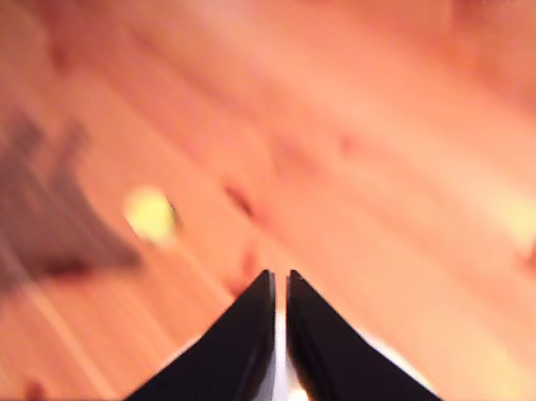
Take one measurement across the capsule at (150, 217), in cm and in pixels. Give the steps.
Physical span ≈ 3.3 cm
Edge pixels: (134, 230), (170, 203)
Span in pixels = sqrt((170 - 134)^2 + (230 - 203)^2) = 45 px
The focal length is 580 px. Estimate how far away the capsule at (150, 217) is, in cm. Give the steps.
Depth = focal length * physical span / span in pixels = 580 * 3.3 / 45 = 42.5 cm
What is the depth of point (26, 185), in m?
0.489
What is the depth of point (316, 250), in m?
0.408
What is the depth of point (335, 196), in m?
0.428
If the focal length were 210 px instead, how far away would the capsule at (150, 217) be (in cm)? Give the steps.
Depth = focal length * physical span / span in pixels = 210 * 3.3 / 45 = 15.4 cm
